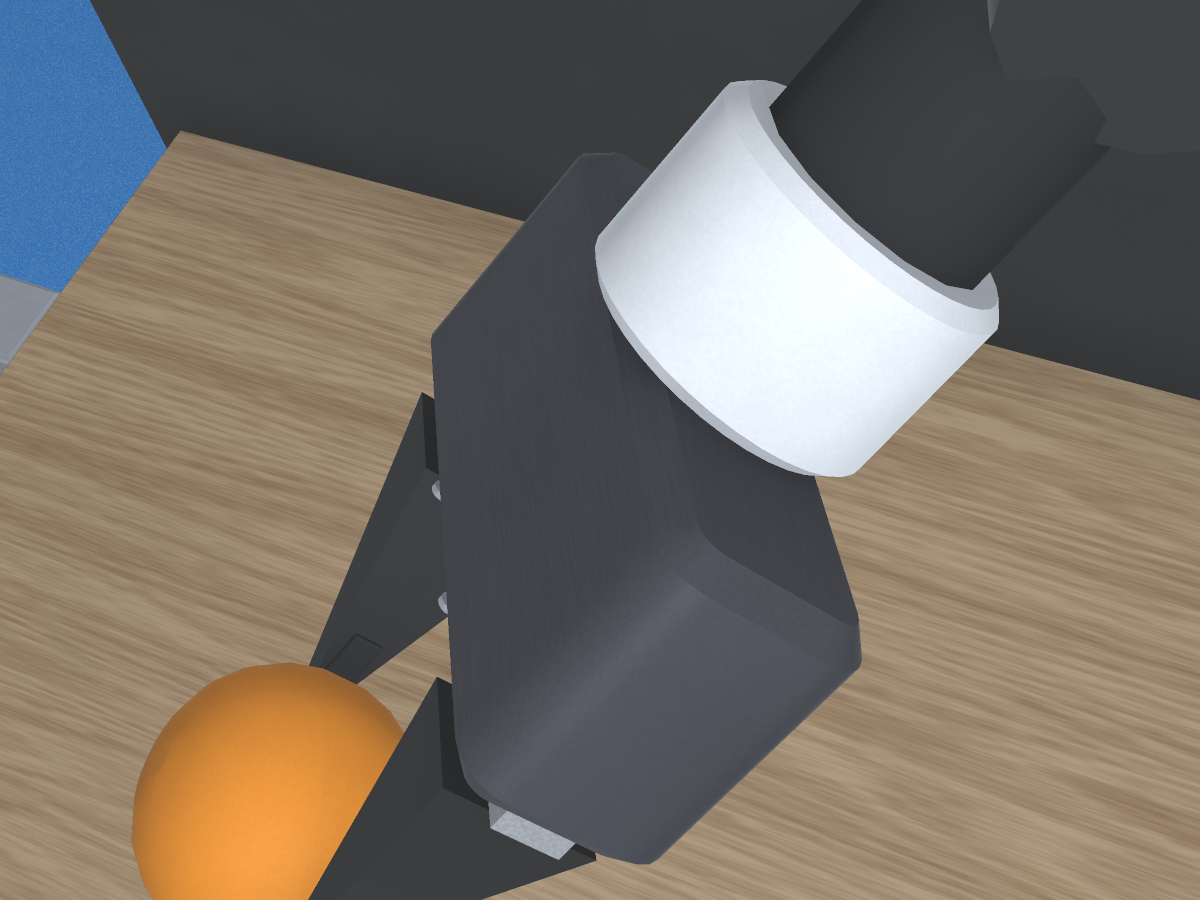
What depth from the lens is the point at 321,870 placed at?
0.387 metres

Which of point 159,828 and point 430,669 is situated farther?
point 430,669

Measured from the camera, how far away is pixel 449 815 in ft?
1.115

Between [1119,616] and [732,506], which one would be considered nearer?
[732,506]

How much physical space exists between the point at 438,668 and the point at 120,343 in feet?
0.570

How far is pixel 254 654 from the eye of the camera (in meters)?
0.588

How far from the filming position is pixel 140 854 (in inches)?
15.70

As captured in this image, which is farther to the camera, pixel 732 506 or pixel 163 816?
pixel 163 816

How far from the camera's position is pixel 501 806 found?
327 mm

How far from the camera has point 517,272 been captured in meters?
0.400

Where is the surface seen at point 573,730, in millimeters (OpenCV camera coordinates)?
(-4, 43, 314)

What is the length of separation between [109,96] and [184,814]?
180.9 cm

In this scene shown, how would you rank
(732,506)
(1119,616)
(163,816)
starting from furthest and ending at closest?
1. (1119,616)
2. (163,816)
3. (732,506)

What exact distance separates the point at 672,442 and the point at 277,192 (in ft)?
1.307

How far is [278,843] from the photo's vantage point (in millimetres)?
384

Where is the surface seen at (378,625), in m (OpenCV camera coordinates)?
(-0.047, 0.037, 0.428)

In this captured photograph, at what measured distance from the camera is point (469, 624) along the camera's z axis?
34.1 cm

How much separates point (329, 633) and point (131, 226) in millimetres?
303

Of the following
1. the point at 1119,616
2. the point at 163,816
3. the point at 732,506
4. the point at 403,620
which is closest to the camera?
the point at 732,506

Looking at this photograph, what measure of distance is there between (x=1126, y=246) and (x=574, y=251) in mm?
214

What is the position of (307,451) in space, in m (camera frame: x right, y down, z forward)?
(-0.090, 0.000, 0.627)

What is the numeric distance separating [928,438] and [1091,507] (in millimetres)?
51

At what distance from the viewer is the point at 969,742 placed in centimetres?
53.3
